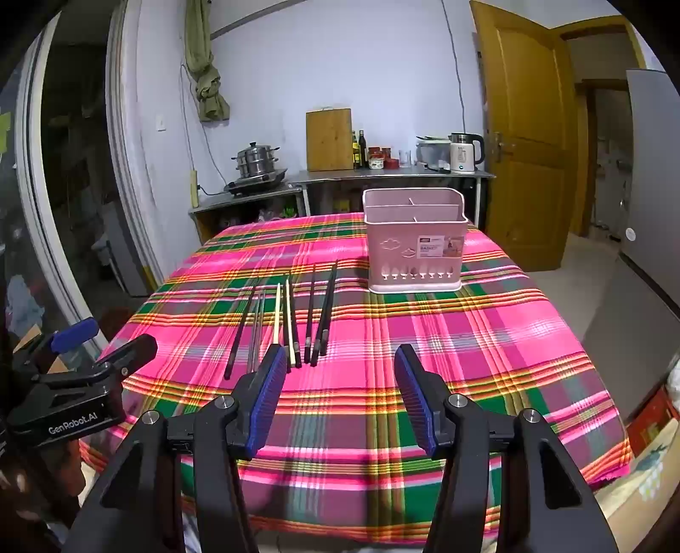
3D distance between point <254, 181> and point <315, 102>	0.744 m
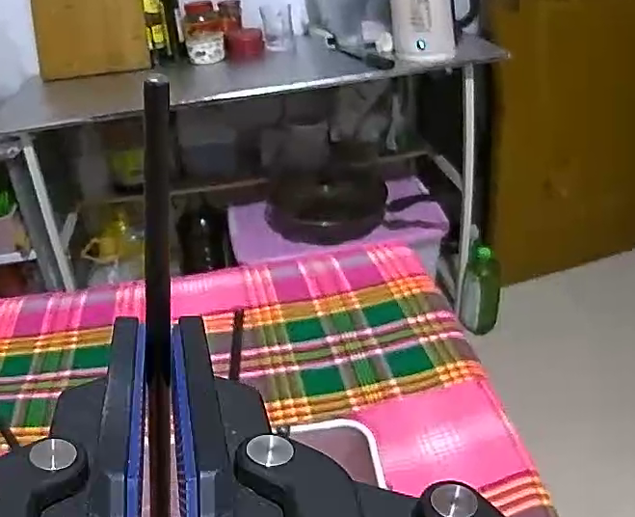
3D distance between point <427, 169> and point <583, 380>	0.728 m
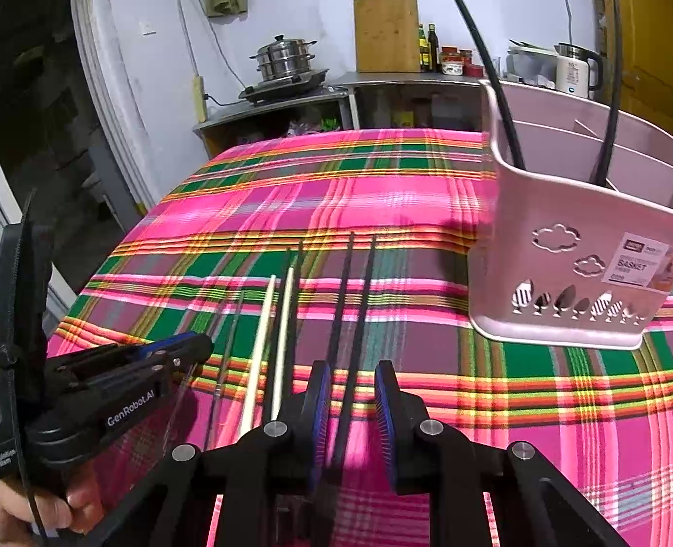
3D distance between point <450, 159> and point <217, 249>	0.318 m
